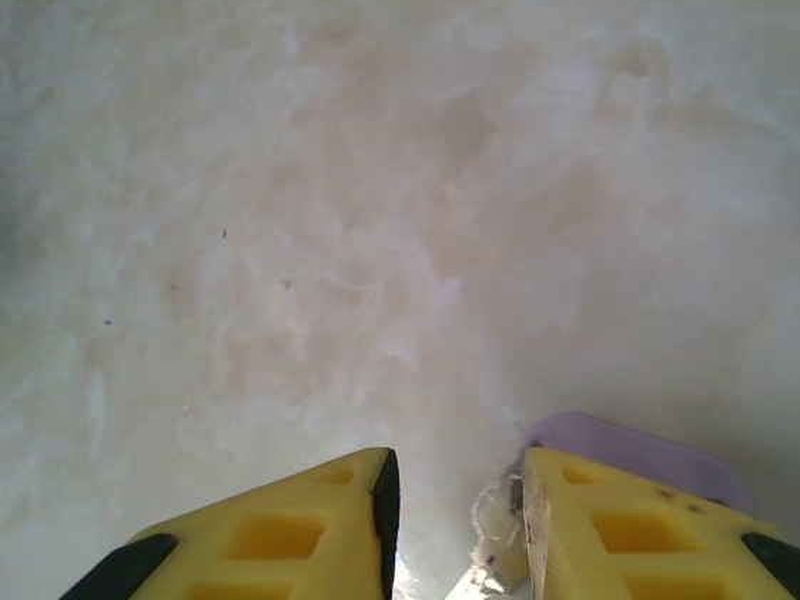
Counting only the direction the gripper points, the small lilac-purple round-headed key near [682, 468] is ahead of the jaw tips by 22 mm.
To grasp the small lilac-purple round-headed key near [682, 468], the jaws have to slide right.
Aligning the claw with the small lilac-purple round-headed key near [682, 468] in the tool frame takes 49 mm to the right and 21 mm down.
